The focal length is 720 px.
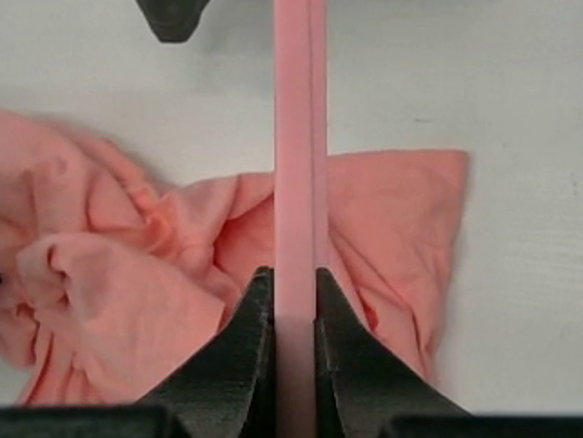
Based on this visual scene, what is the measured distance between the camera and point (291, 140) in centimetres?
12.0

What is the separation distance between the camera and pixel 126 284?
1.340 ft

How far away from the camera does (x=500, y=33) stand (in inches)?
16.81

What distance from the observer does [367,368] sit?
0.095 metres

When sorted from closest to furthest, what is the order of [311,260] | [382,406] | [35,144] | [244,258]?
[382,406], [311,260], [244,258], [35,144]

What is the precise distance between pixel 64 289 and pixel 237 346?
388 millimetres

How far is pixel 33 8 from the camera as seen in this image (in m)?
0.602

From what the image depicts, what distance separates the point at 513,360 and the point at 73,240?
0.259 m

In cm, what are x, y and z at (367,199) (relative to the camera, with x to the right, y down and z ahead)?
(4.6, -1.2, 43.1)

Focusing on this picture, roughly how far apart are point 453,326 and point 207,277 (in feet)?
0.466

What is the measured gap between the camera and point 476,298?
40.0 centimetres

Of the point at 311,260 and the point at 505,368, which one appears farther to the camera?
the point at 505,368

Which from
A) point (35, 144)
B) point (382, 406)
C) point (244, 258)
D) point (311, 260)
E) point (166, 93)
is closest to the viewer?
point (382, 406)

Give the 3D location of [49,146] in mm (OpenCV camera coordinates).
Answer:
(-160, -48, 473)

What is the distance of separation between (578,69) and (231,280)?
0.770 feet

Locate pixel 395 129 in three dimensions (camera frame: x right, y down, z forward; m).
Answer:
(0.064, -0.056, 0.442)

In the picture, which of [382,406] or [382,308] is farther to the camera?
[382,308]

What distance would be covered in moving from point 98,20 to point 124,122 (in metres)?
0.098

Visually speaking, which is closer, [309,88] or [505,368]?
[309,88]

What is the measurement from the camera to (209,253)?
0.423m

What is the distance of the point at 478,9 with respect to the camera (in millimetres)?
436

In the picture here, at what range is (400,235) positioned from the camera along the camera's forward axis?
417mm

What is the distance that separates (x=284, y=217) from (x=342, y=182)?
1.069 feet
